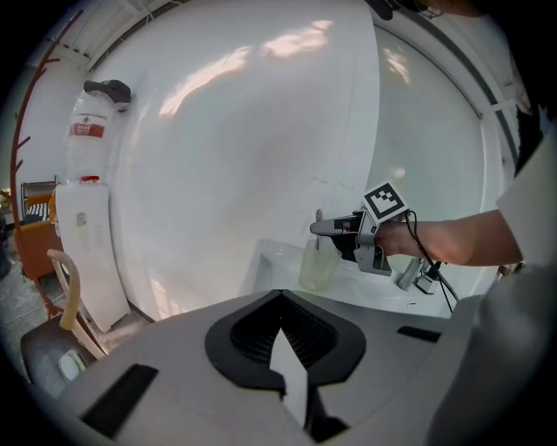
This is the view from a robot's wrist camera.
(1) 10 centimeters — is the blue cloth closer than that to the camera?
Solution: Not visible
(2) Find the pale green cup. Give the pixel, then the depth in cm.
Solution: <318, 266>, 26 centimeters
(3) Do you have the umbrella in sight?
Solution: No
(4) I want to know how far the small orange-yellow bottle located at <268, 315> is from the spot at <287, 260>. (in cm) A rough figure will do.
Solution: Can't see any small orange-yellow bottle
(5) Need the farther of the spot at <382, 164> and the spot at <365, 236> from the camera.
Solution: The spot at <382, 164>
